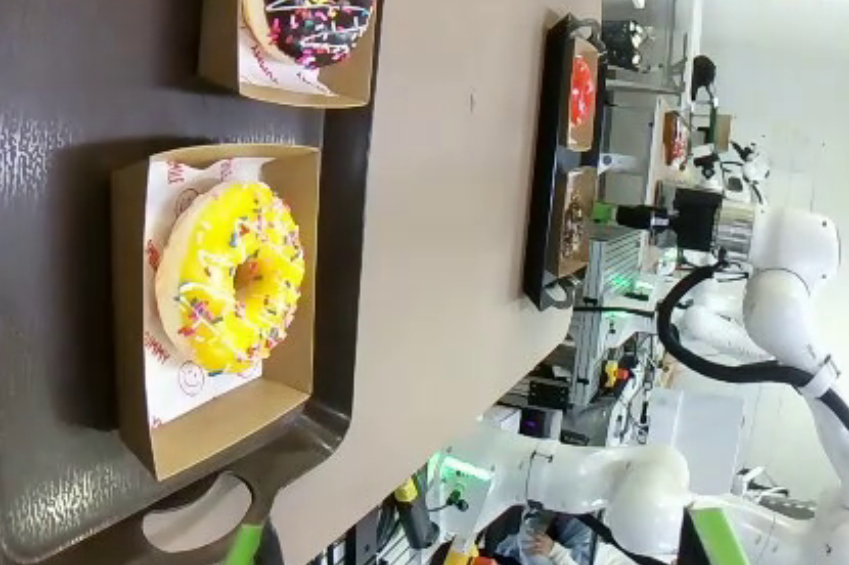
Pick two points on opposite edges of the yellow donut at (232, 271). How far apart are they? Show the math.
True size ≈ 8.8 cm
Edge pixels: (230, 185), (230, 371)
Apparent size = 371 - 185 = 186 px
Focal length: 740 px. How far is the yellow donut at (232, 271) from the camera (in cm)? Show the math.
Depth = focal length × true size / apparent size = 740 × 8.8 / 186 = 35.0 cm
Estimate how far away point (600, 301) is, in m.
2.70
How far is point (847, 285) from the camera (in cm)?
460.2
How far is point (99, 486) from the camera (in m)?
0.31
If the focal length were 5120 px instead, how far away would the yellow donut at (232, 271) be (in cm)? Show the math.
Depth = focal length × true size / apparent size = 5120 × 8.8 / 186 = 242.2 cm
